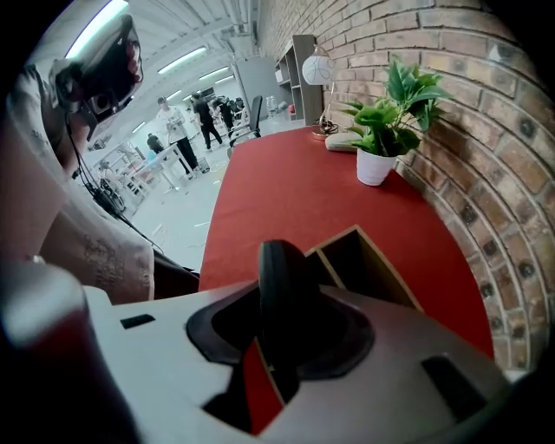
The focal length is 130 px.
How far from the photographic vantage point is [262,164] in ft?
1.579

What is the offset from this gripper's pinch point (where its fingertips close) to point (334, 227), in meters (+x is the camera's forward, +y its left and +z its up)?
(0.159, -0.116, 0.032)

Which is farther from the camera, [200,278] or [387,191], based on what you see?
[387,191]

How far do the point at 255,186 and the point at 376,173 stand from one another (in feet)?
1.129

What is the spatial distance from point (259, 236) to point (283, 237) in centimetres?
5.3

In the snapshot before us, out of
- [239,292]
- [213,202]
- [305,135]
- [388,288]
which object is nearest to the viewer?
[239,292]

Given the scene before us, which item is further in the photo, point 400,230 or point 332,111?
point 332,111

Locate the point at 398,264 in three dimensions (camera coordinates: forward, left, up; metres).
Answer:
(0.189, -0.217, -0.089)

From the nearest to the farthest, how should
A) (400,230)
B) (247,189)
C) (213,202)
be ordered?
(400,230) → (247,189) → (213,202)

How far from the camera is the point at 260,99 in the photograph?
1046mm

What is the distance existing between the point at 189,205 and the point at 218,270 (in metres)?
1.865

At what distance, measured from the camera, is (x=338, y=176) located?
0.364 meters

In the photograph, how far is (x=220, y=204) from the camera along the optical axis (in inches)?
14.87

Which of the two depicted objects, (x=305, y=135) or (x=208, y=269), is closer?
(x=208, y=269)

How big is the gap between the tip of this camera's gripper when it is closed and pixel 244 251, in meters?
0.176

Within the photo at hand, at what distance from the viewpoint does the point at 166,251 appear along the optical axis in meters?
1.226

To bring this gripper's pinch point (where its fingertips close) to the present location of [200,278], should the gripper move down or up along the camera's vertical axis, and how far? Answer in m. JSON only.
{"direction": "down", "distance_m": 0.079}

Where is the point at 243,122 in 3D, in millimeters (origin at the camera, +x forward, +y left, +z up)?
(1777, 629, 1519)

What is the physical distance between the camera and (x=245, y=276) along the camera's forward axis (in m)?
0.233

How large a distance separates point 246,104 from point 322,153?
1.762m

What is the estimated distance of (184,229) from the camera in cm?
138.6

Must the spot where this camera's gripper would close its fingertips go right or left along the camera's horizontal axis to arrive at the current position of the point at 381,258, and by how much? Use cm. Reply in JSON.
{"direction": "right", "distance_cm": 10.3}

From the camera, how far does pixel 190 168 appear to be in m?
2.101

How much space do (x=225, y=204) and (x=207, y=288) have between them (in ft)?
0.778

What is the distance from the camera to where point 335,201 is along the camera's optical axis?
12.14 inches

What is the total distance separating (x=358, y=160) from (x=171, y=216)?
2.274 meters

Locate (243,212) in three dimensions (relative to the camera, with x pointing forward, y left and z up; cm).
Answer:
(33.7, 10.4, 1.3)
